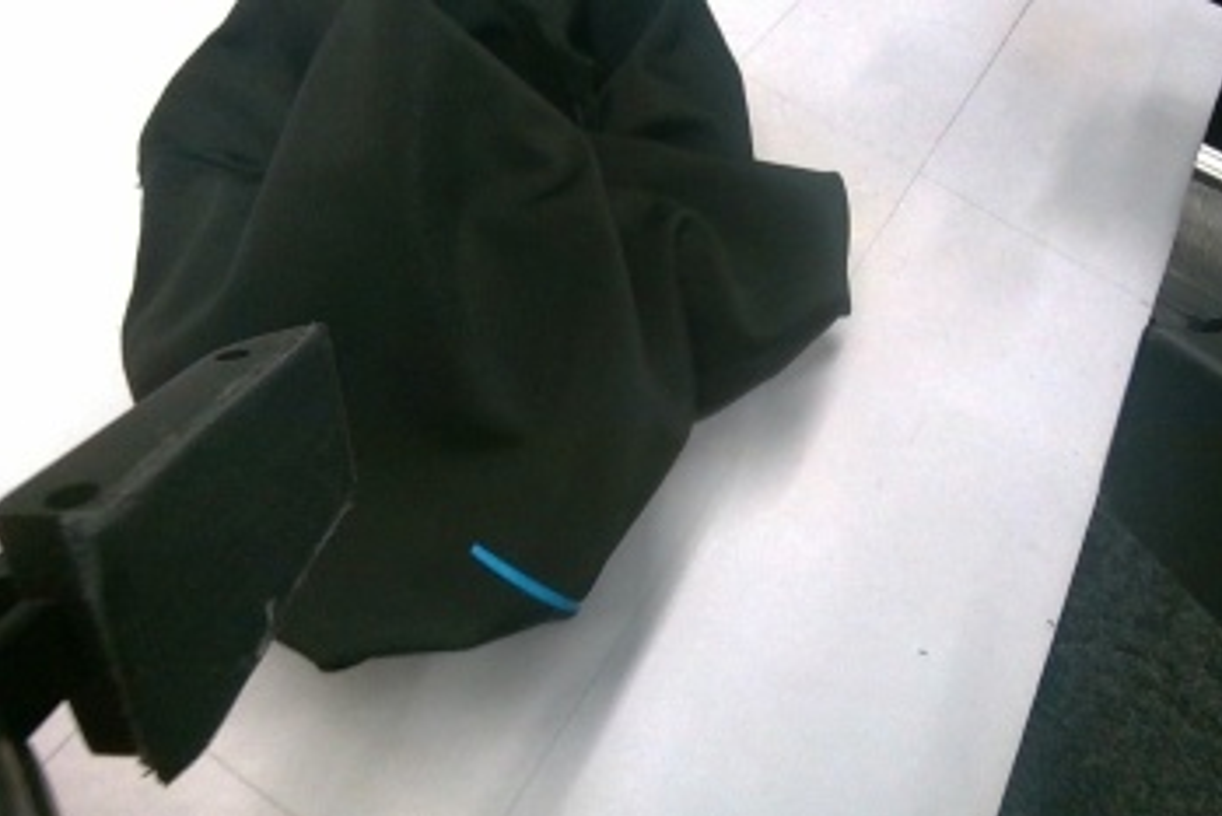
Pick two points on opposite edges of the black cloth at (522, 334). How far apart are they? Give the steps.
Physical size ≈ 17.4 cm
Edge pixels: (124, 334), (817, 334)
Apparent size = 817 - 124 = 693 px
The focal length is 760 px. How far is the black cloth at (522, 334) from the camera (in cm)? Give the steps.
Depth = focal length × physical size / apparent size = 760 × 17.4 / 693 = 19.1 cm
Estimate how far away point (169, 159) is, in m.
0.200
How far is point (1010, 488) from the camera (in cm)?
24.9
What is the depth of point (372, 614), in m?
0.157
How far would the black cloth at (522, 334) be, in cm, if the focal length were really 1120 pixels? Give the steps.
Depth = focal length × physical size / apparent size = 1120 × 17.4 / 693 = 28.1 cm
